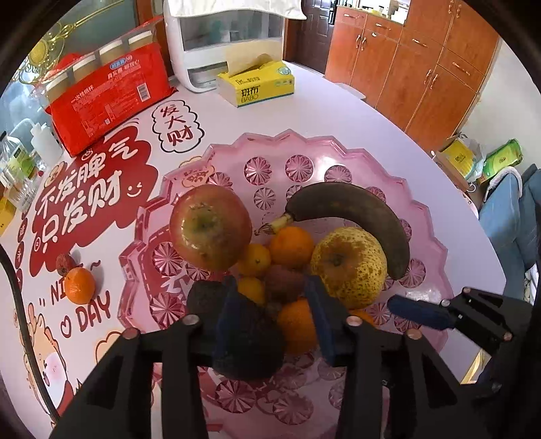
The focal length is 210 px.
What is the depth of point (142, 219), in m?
0.145
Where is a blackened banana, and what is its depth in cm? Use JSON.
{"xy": [358, 216], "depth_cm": 17.5}
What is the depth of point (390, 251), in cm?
15.6
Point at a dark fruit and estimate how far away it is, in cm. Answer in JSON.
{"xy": [243, 334], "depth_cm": 11.0}
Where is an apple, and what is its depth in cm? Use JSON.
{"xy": [211, 228], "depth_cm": 13.5}
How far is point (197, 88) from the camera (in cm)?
36.0
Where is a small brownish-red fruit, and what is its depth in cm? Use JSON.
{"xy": [284, 282], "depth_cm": 15.5}
